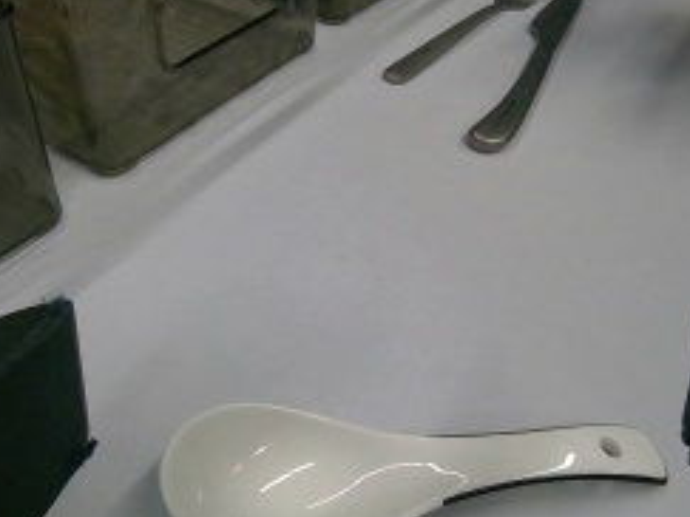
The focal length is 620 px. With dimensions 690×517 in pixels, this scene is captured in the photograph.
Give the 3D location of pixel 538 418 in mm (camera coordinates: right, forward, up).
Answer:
(58, 186, -49)

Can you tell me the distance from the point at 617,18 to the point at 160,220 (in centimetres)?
32.2

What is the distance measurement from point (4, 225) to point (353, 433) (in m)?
0.135

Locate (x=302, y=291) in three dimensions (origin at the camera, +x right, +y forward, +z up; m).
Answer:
(-0.015, 0.213, -0.011)

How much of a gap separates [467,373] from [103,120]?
0.159m

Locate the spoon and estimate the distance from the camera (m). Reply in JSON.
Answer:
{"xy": [367, 478], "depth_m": 0.157}

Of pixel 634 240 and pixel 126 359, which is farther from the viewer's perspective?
pixel 634 240

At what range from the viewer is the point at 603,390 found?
19.6cm

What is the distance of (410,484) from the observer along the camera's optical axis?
0.156m

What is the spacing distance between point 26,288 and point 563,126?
24.7cm

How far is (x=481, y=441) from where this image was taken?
0.164 meters

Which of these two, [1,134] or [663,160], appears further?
[663,160]

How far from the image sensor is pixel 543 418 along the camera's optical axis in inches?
7.35

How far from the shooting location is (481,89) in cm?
32.2

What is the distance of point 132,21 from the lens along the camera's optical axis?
21.8 cm

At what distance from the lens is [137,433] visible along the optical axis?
170 millimetres

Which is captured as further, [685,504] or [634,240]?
[634,240]

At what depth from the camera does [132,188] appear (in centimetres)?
24.2
